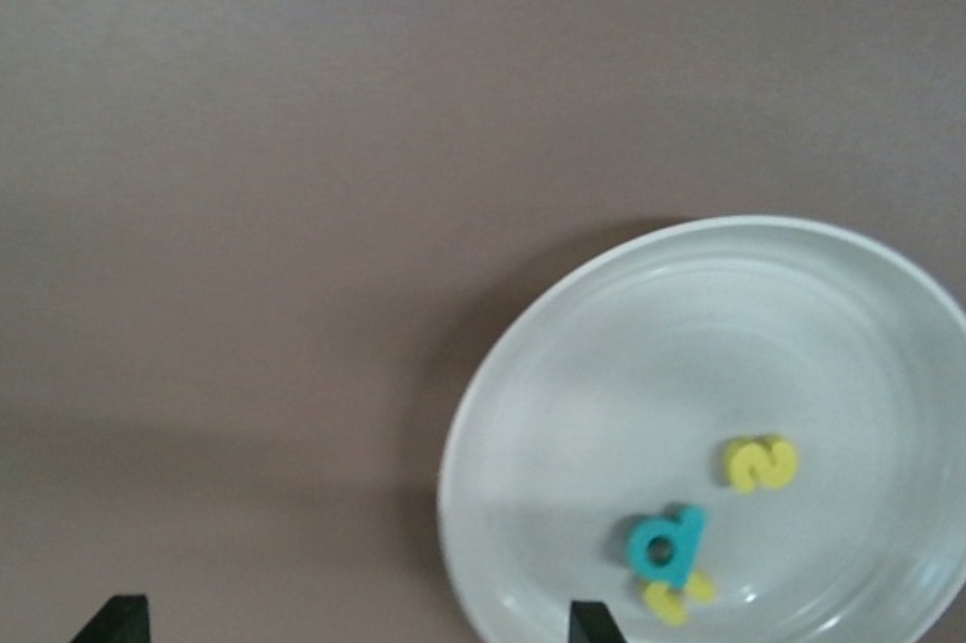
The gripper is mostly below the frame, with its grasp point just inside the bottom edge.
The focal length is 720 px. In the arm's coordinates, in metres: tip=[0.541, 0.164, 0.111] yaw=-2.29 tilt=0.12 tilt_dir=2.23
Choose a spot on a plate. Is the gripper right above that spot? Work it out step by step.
Plate: pixel (708, 334)
Going straight down, the gripper lands at: (388, 441)
Offset right in the image ≈ 0.117 m
Offset up in the image ≈ 0.044 m
Image right, in the arm's axes = (cos(yaw), sin(yaw)) = (cos(-2.29), sin(-2.29)) = (-0.659, -0.752)
Image up, in the arm's axes = (-sin(yaw), cos(yaw)) = (0.752, -0.659)
Move = offset right × image right + offset up × image up = 0.117 × (-0.659, -0.752) + 0.044 × (0.752, -0.659) = (-0.044, -0.117) m
Target = tip + move = (0.541, 0.164) + (-0.044, -0.117) = (0.497, 0.047) m
Length of the move = √((-0.044)² + (-0.117)²) = 0.125 m
Lined up (within 0.02 m)? 0.125 ≥ 0.02, so no
